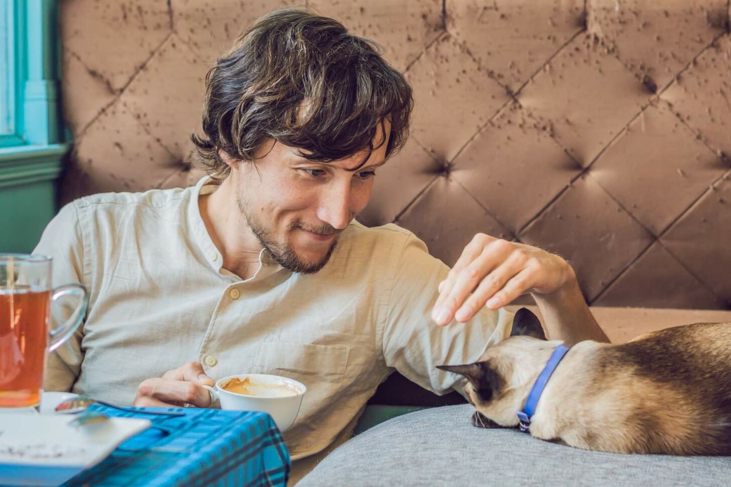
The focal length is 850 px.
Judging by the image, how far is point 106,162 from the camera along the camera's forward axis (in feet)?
7.31

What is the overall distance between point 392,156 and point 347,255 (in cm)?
50

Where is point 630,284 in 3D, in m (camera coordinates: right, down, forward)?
(0.65, 0.10, 2.08)

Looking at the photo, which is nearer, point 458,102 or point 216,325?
point 216,325

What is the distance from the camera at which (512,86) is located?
208 cm

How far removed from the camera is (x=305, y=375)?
58.8 inches

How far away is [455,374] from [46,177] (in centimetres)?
129

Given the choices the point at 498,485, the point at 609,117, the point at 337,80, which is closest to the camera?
the point at 498,485

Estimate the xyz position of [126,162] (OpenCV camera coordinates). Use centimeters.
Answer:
(-61, -21, 222)

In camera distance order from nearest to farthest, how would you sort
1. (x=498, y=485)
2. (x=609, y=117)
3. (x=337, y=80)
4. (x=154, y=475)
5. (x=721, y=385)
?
(x=154, y=475) → (x=498, y=485) → (x=721, y=385) → (x=337, y=80) → (x=609, y=117)

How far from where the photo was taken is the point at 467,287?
123 cm

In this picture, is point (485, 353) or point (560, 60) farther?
point (560, 60)

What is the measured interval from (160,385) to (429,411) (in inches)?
19.3

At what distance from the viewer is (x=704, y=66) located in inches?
79.3

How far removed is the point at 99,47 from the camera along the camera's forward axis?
2223 millimetres

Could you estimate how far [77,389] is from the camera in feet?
5.17

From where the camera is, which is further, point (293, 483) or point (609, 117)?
point (609, 117)

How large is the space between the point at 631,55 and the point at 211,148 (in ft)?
3.36

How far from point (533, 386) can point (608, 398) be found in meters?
0.11

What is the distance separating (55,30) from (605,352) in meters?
1.72

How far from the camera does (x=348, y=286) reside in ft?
5.06

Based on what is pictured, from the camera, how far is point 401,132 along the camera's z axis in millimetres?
1635

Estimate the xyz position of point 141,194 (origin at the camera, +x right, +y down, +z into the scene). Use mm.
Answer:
(-446, -98, 1709)
